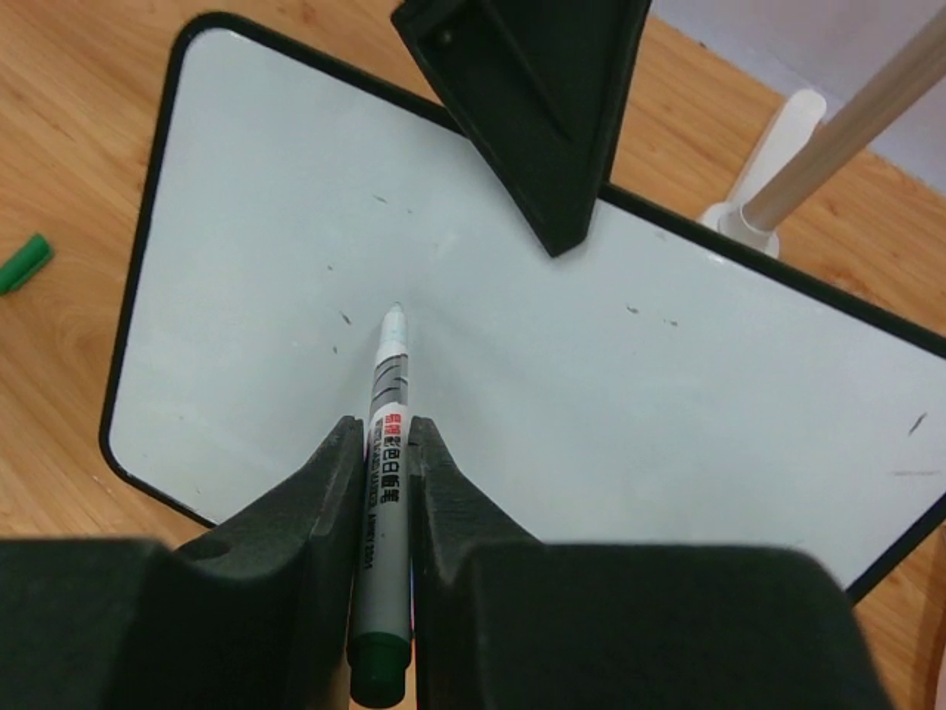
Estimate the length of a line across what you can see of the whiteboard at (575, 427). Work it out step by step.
Actual span ≈ 29.4 cm
Endpoints: (138, 230), (887, 569)
Span in the image = √((887 - 138)² + (569 - 230)²) = 822 px
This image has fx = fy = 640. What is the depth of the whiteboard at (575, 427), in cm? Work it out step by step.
Distance = focal length × actual span / span in the image = 640 × 29.4 / 822 = 22.9 cm
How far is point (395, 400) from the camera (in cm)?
15.6
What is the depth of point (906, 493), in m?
0.201
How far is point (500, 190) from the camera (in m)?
0.201
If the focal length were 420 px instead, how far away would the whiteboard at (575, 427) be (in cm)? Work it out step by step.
Distance = focal length × actual span / span in the image = 420 × 29.4 / 822 = 15.0 cm
